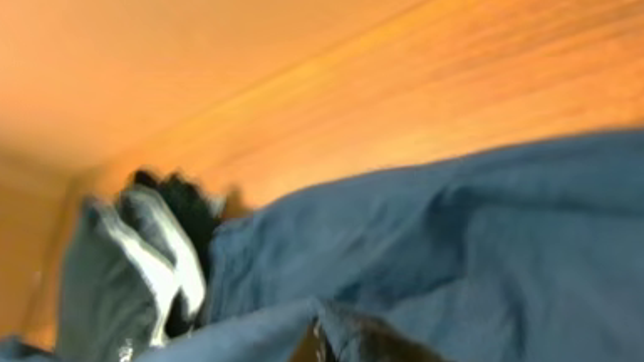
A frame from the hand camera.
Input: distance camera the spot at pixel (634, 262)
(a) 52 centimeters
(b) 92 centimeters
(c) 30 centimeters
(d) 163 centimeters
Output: c
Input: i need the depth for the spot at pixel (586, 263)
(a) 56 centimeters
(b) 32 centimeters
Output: b
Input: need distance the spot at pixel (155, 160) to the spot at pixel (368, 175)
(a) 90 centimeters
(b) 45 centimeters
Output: b
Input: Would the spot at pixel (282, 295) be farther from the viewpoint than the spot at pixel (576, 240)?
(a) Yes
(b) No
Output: a
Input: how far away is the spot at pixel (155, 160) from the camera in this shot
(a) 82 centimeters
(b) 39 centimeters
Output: a
